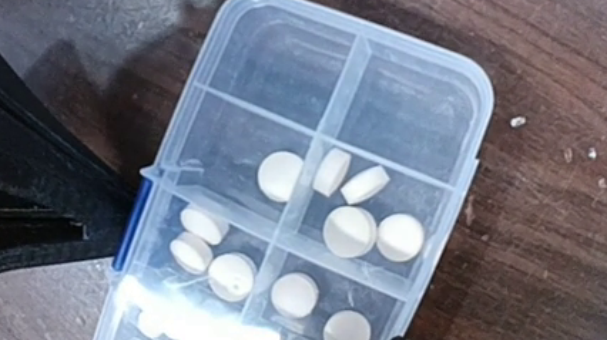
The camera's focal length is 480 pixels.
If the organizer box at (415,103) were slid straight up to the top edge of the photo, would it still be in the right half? yes
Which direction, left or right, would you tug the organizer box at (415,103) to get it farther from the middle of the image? right
